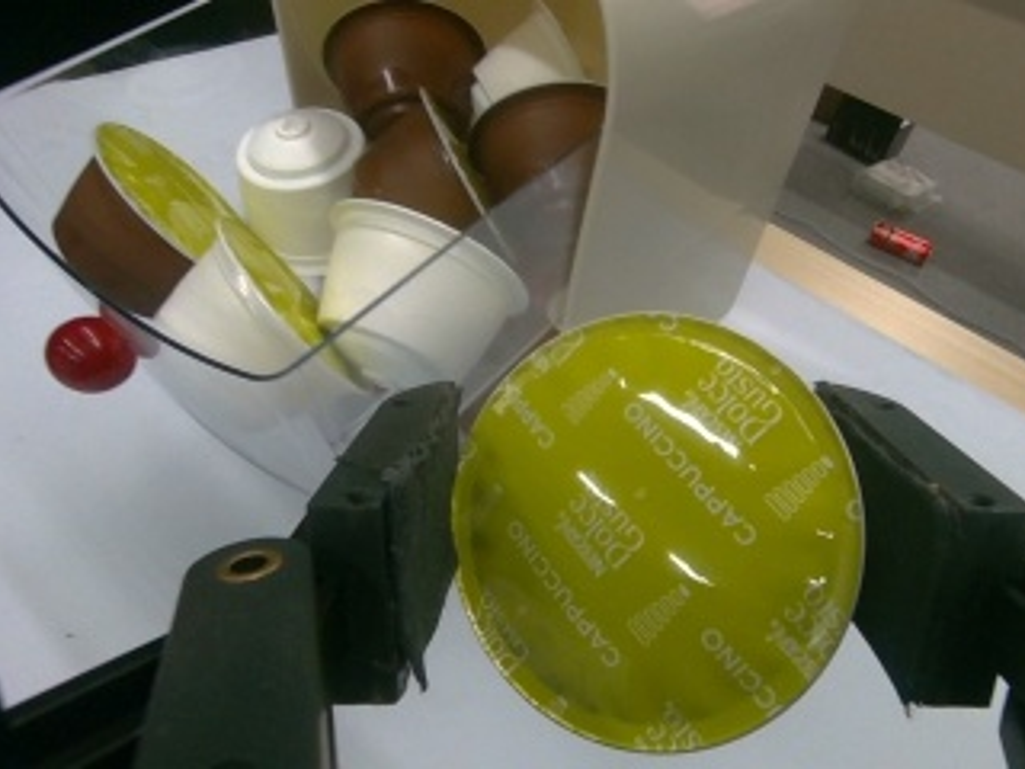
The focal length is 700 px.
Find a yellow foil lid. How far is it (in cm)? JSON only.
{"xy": [658, 507], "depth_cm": 8.0}
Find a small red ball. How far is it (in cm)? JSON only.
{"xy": [91, 357], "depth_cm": 15.0}
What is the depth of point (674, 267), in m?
0.253
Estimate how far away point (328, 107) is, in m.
0.227
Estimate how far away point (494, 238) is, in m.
0.159
